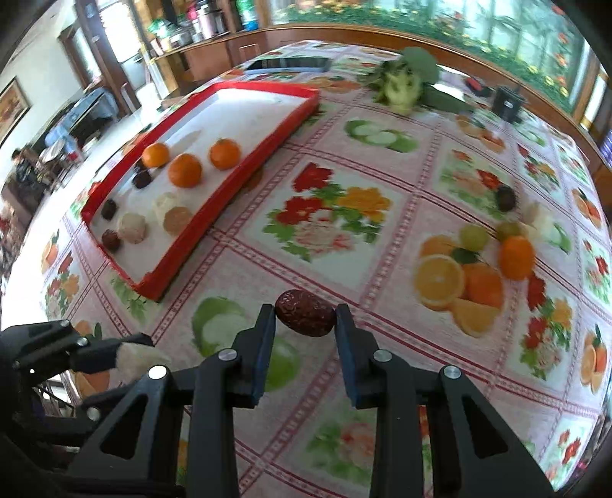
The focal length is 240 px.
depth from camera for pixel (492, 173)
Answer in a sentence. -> The camera is 197 mm from pixel (492, 173).
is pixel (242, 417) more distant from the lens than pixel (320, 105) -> no
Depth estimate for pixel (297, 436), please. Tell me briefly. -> Somewhere near 115 mm.
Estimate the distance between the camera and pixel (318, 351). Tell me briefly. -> About 142 mm from the camera.
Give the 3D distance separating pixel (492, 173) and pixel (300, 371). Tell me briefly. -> About 284 mm apart.
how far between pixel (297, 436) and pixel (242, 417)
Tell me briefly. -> Approximately 38 mm.
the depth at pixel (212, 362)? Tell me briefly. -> 72 mm.
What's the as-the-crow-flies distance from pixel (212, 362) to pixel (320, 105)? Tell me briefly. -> Around 317 mm.
